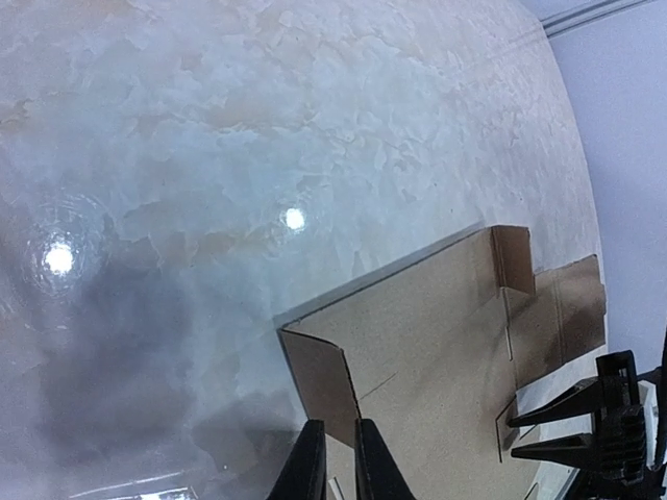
1. I want to know how far point (189, 336) is from the camera. Measure in centimetres.
roughly 12.4 cm
2. distance camera point (522, 208)
Measure in centimetres.
roughly 29.8 cm
3. Which is closer: point (158, 427), point (370, 285)?
point (158, 427)
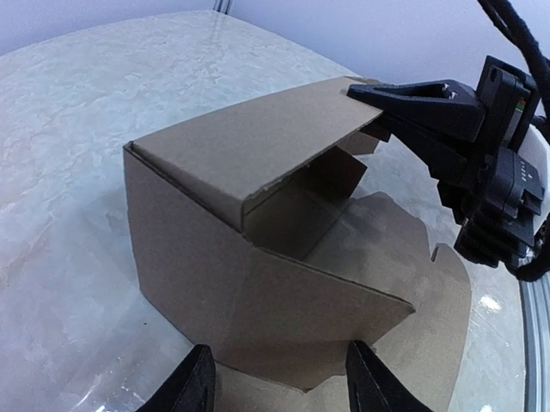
4. I want to know how far point (205, 260) is from the camera. Measure in centimetres.
roughly 9.0 cm
5. distance camera point (175, 185)
Measure in centimetres.
roughly 8.2 cm
6. Which is closer: point (458, 53), point (55, 395)?
point (55, 395)
